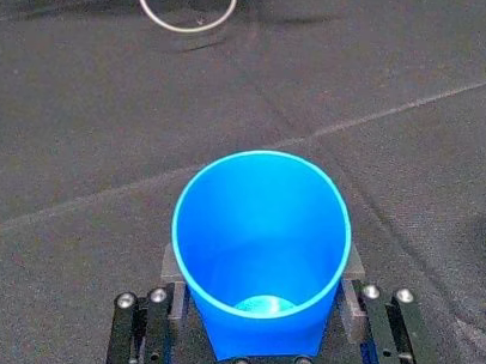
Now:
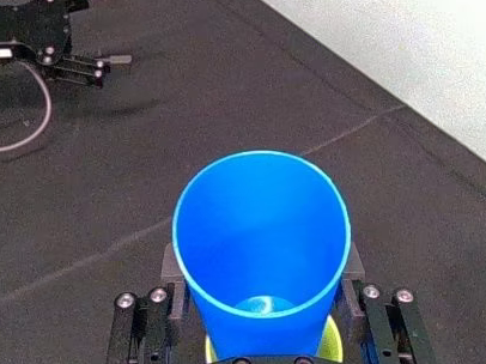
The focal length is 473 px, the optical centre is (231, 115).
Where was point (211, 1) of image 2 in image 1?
out of view
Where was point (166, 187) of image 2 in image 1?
[370, 88]
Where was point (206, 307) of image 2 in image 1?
on the gripper
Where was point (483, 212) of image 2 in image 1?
out of view
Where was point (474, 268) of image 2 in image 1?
out of view
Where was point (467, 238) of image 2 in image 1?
out of view
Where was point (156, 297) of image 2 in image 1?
on the gripper
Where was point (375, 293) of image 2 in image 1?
on the gripper
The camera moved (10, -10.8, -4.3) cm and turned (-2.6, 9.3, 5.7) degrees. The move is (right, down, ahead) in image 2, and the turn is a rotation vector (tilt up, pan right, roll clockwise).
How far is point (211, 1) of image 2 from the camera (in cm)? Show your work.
Match in image 1: out of view, so can't triangulate
Depth ≈ 68.1 cm
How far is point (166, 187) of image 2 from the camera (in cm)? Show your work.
Match in image 1: (370, 88)
Lens distortion: small
With the camera's turn undone = (370, 88) rotated by (2.6, -9.3, -5.7) degrees = (286, 58)
Disparity in y = 58 - 187 = -129 px
Pixels from centre = 58 - 115 = -57 px
Depth = (focal length · move down - pixels from centre · move ahead) / disparity = (473 · (-10.8) - (-57) · (-4.3)) / (-129) = (-5108.4 - 245.1) / (-129) = -5353.5 / (-129) = 41.5 cm
